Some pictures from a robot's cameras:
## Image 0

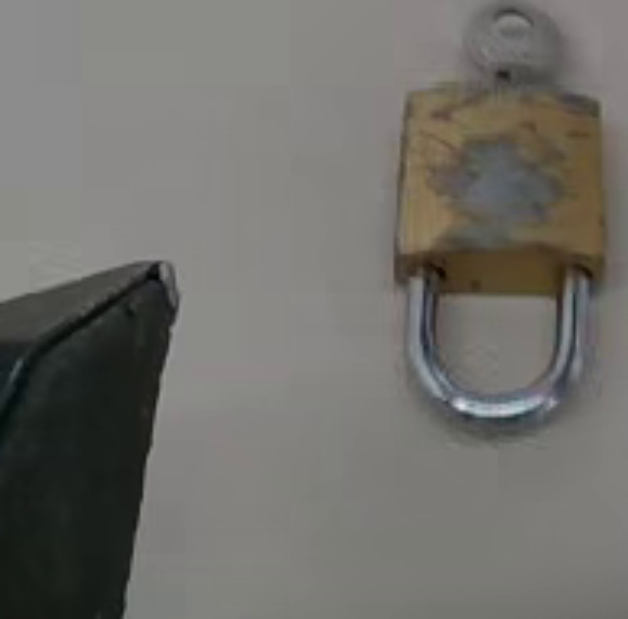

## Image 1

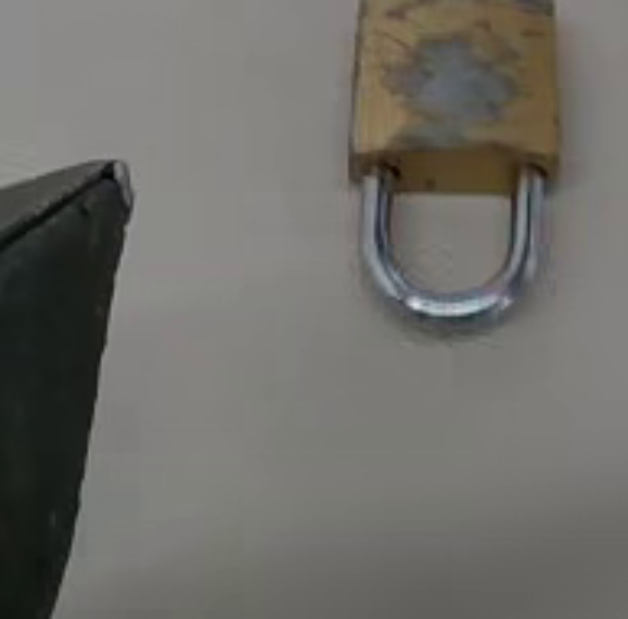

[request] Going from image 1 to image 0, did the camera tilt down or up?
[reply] Up.
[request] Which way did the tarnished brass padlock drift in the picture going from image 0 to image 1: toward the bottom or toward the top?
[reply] Toward the top.
